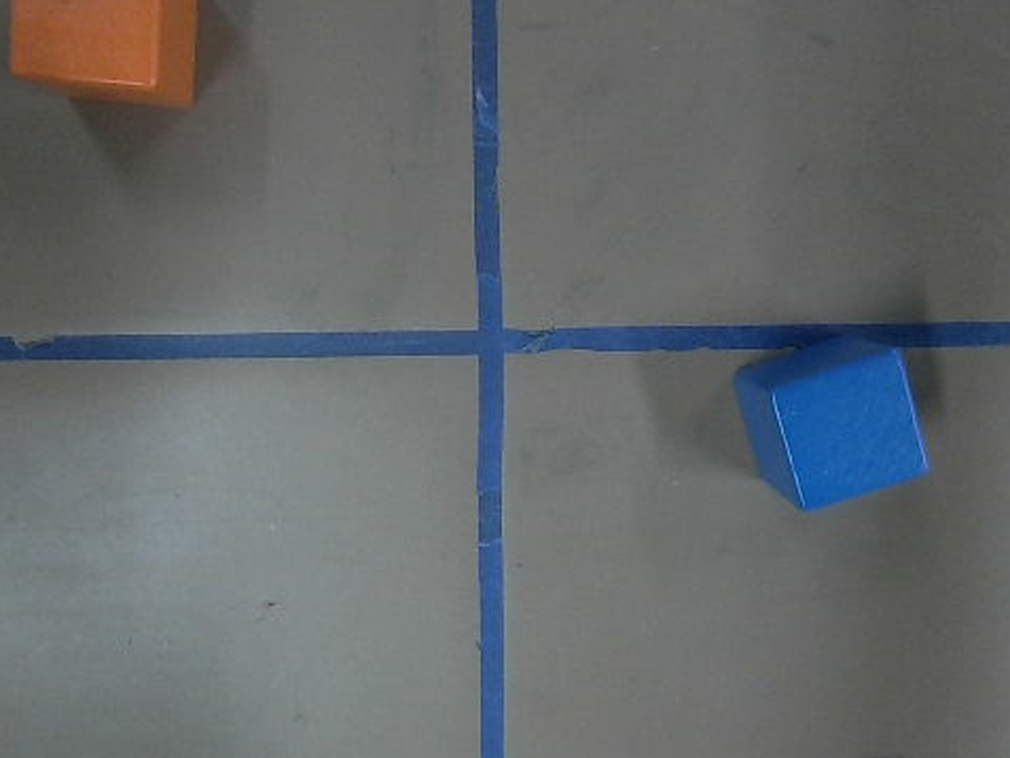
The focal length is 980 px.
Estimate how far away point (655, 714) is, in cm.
42.6
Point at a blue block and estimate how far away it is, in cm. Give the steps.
Position in the image: (833, 422)
Endpoints: (810, 348), (856, 496)
Apparent size = √((856 − 810)² + (496 − 348)²) = 155 px
Physical size ≈ 6.0 cm
Distance from the camera = focal length × physical size / apparent size = 980 × 6.0 / 155 = 37.9 cm
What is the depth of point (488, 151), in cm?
38.3
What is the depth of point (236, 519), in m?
0.407
